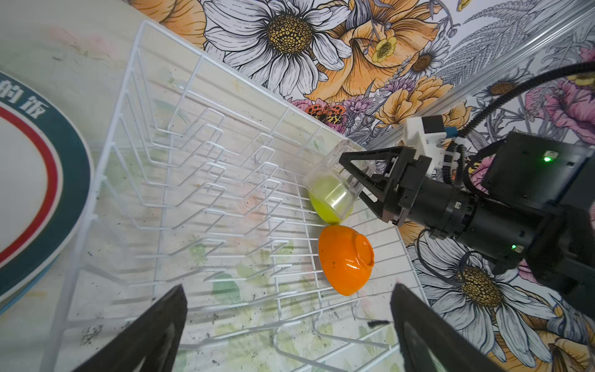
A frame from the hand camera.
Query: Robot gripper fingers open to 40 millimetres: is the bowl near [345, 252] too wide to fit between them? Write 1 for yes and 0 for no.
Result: 1
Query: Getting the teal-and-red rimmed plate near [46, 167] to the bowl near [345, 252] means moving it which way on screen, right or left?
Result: right
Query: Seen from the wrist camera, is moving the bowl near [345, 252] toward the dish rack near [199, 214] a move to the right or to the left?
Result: left
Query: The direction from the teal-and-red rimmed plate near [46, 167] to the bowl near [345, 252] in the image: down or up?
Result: down
